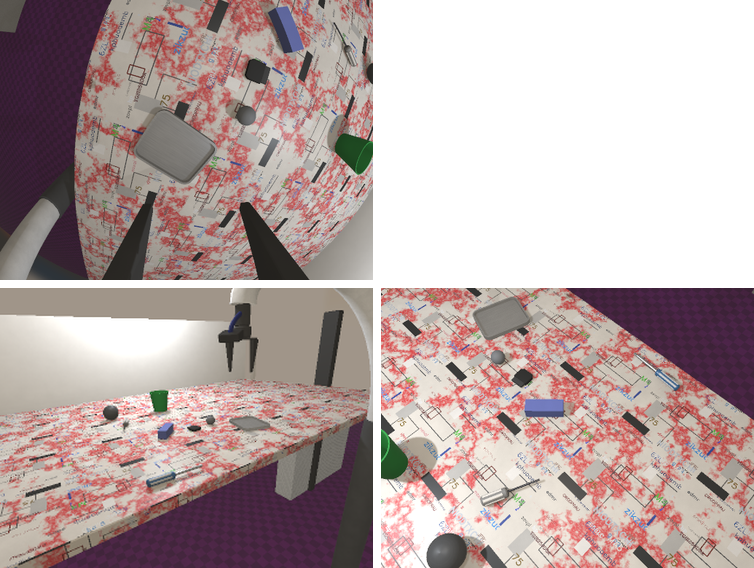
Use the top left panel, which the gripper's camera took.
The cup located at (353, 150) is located 41.1cm from the end effector's fingertips.
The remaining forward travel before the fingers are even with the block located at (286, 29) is 16.4cm.
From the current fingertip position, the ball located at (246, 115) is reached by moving 9.2cm to the right, 4.0cm up and 16.3cm forward.
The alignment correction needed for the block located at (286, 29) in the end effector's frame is 16.5cm to the right and 19.9cm up.
